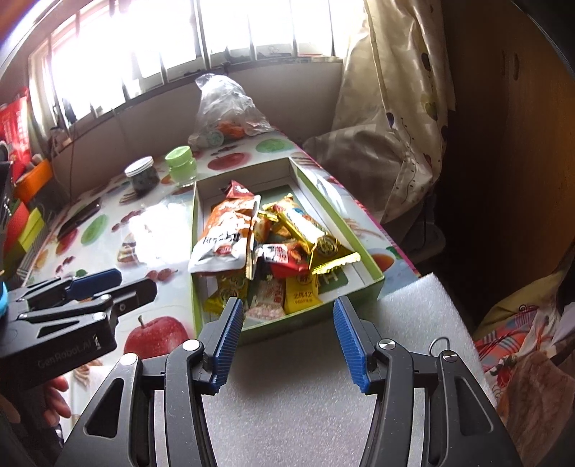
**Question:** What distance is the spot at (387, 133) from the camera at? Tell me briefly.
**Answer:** The camera sees the spot at (387, 133) at a depth of 526 millimeters.

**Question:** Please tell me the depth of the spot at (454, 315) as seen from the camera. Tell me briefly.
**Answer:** The depth of the spot at (454, 315) is 143 millimeters.

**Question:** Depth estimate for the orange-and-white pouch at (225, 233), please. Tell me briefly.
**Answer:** Looking through the camera, the orange-and-white pouch at (225, 233) is about 204 millimeters away.

